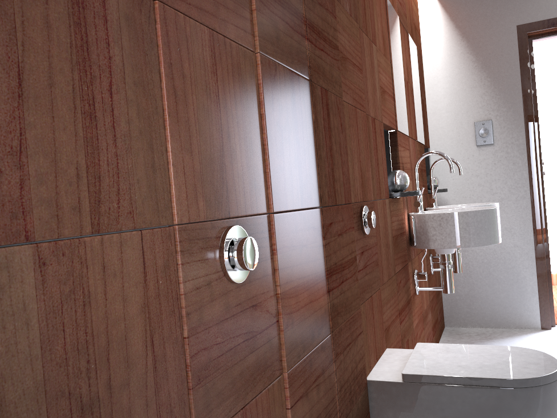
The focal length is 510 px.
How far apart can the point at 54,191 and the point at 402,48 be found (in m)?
0.90

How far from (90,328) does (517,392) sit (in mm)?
953

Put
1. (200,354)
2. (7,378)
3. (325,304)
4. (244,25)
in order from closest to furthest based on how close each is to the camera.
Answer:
(7,378), (200,354), (244,25), (325,304)

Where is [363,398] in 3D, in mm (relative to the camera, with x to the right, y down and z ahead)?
(209, 468, 1247)

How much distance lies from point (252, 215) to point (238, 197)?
0.06m

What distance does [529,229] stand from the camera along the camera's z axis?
1.08 m

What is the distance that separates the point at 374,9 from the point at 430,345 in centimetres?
80

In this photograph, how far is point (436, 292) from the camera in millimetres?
1165

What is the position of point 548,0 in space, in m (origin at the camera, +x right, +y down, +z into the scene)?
(0.56, -0.43, 1.05)

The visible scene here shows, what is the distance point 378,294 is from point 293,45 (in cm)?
62

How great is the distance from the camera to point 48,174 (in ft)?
1.70

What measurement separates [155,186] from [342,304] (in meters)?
0.71

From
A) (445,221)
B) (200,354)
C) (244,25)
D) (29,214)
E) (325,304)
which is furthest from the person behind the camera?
(325,304)

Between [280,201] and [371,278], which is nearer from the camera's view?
[280,201]

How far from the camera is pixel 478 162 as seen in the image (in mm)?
1119

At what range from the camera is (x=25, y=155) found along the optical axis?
0.50 meters

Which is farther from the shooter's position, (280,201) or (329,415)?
(329,415)

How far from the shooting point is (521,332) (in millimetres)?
1099

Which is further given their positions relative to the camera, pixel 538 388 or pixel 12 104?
pixel 538 388

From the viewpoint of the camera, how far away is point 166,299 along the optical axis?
0.68m

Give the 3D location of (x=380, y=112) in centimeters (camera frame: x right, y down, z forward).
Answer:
(24, -23, 120)

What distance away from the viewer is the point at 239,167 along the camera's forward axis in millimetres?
895

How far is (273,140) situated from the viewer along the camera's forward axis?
3.37 ft
